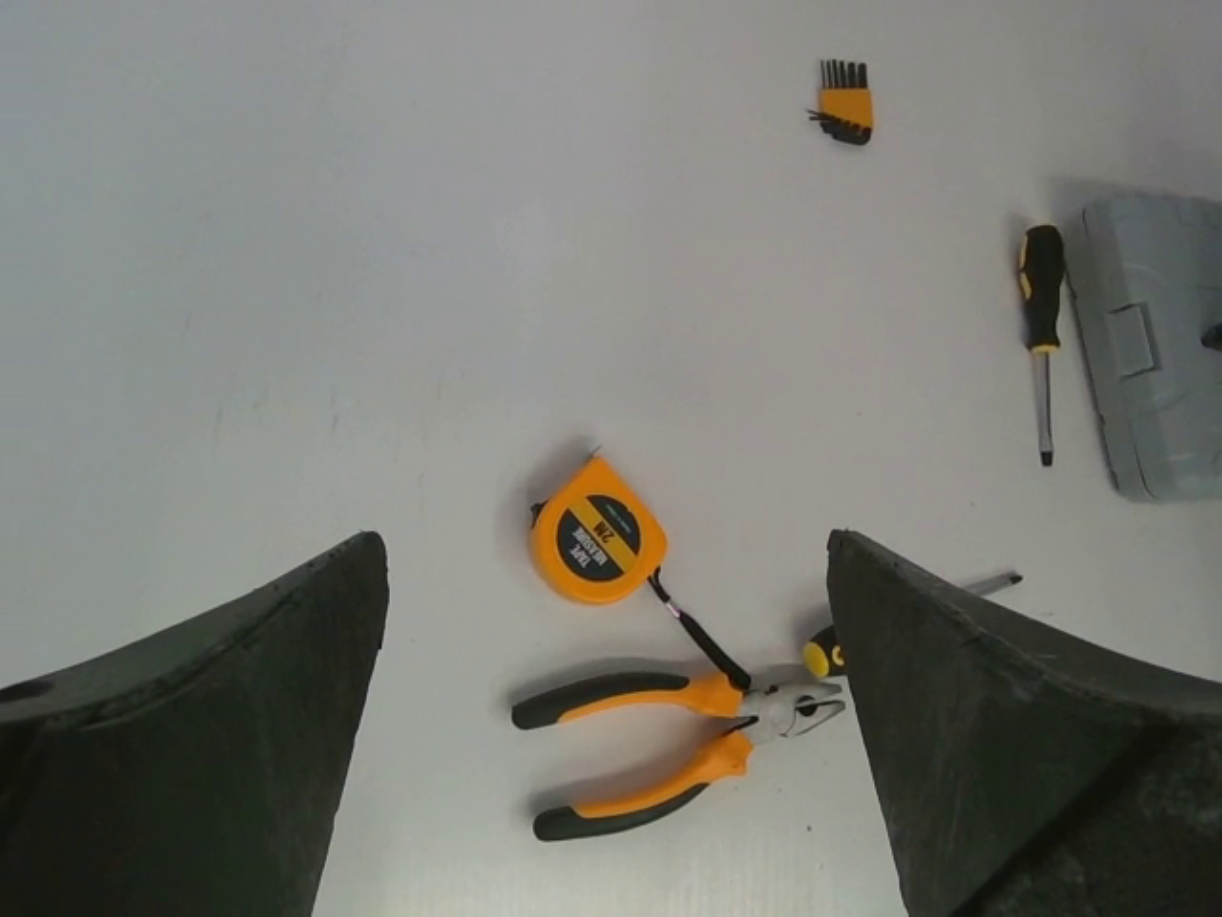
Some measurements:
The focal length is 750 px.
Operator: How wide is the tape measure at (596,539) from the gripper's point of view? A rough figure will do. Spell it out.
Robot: six centimetres
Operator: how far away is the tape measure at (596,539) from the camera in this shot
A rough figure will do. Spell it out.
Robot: thirty-five centimetres
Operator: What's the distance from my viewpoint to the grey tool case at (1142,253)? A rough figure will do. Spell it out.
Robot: forty-five centimetres
